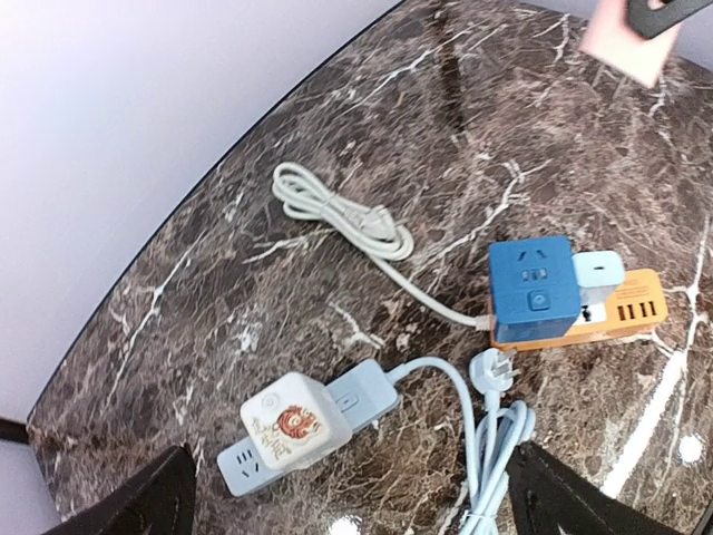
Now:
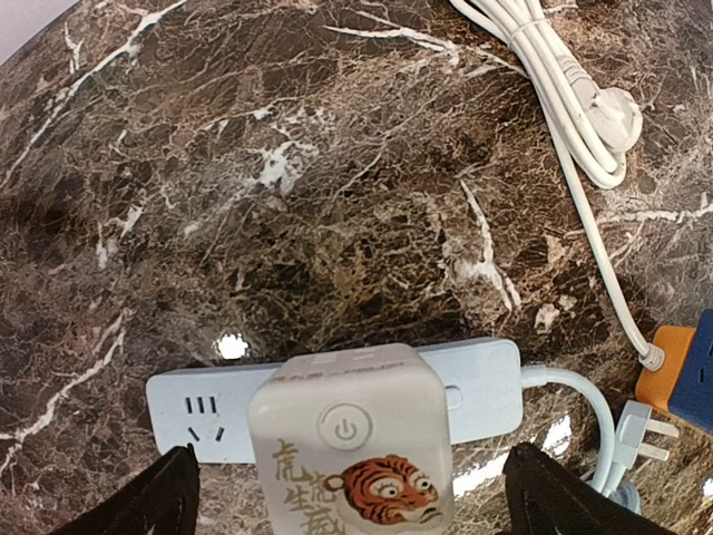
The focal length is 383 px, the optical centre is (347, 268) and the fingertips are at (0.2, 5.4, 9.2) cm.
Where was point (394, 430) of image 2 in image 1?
[287, 396]
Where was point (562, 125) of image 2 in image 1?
[357, 246]
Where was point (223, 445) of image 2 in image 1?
[260, 472]
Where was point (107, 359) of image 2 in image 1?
[197, 469]
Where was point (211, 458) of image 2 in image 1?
[257, 482]
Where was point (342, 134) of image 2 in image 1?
[269, 311]
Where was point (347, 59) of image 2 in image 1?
[258, 273]
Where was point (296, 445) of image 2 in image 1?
[258, 417]
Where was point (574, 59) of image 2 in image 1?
[356, 204]
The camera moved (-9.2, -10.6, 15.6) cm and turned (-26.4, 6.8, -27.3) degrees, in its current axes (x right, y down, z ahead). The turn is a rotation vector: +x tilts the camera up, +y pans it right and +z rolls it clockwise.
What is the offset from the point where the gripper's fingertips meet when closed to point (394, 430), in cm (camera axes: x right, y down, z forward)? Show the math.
In image 1: (287, 396)
Lens distortion: small
Corrected for the turn = (287, 396) rotated by (26.4, -6.8, 27.3) degrees = (231, 169)
Parallax in y = 169 - 430 = -261 px
Pixels from centre = 169 - 268 = -99 px
Depth = (focal length × move down - pixels from centre × move ahead) / parallax = (383 × (-10.6) - (-99) × 15.6) / (-261) = (-4059.8 - (-1544.4)) / (-261) = -2515.4 / (-261) = 9.6 cm
Right of the camera ≈ 1.3 cm
Down from the camera ≈ 4.4 cm
From the fingertips = (right, down, depth) - fingertips = (1.3, 4.4, 9.6) - (0.2, 5.4, 9.2) = (1.1, -1.0, 0.4) cm
If I closed now, would that point be between the fingertips? maybe
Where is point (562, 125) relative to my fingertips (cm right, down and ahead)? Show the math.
In image 1: (357, 246)
Lens distortion: too large to triangulate
Estimated depth ≈ 16.3 cm
Right of the camera ≈ 10.8 cm
Down from the camera ≈ -7.2 cm
From the fingertips = (right, down, depth) - fingertips = (10.8, -7.2, 16.3) - (0.2, 5.4, 9.2) = (10.6, -12.6, 7.1) cm
If I closed now, would that point be between the fingertips? no
